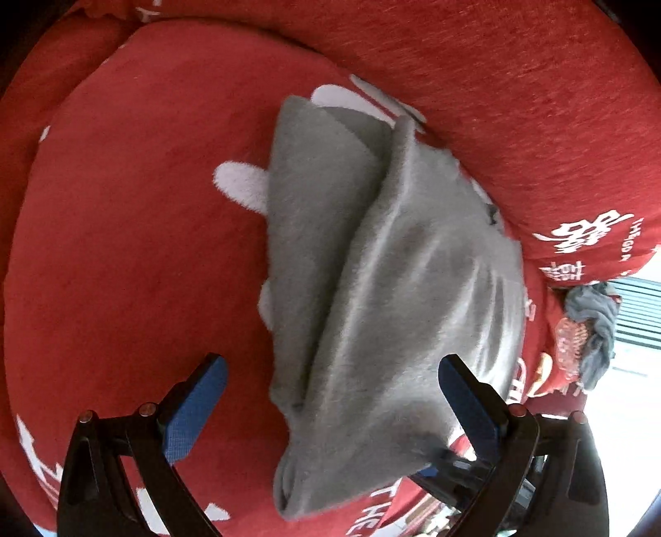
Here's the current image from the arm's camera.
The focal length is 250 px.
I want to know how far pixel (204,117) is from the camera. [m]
0.099 m.
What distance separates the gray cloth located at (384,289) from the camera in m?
0.140 m.
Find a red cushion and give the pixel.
(136,231)
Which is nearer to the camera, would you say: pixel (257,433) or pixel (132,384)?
Pixel (132,384).
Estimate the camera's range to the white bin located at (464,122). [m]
Not in view.
